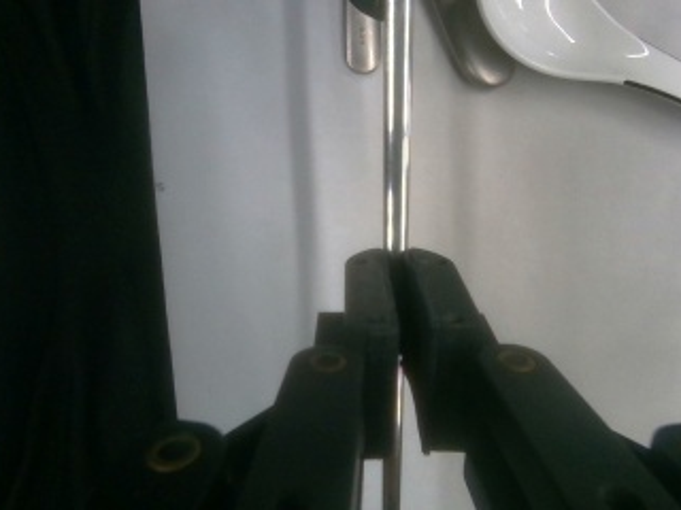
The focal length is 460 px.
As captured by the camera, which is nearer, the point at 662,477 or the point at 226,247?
the point at 662,477

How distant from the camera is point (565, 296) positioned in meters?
0.172

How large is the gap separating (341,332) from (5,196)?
0.150m

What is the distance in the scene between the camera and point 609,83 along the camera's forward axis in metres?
0.169

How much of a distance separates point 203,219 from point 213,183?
0.043 feet

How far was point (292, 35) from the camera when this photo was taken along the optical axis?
0.532ft

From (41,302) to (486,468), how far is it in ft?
0.537

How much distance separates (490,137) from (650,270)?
81 mm

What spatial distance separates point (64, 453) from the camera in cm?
16.9

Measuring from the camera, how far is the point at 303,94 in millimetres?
163

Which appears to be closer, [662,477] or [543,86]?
[662,477]

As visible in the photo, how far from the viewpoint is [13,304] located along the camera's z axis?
0.547 ft

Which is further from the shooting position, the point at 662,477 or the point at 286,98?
the point at 286,98

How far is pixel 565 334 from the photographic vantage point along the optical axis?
6.81 inches

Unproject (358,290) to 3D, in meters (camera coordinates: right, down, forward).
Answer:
(0.003, 0.007, 0.086)

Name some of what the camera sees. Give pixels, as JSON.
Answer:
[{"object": "rod", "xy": [394, 128]}]

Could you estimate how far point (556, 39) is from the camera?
6.26 inches

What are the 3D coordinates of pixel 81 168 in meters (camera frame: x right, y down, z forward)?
(-0.090, -0.030, 0.163)
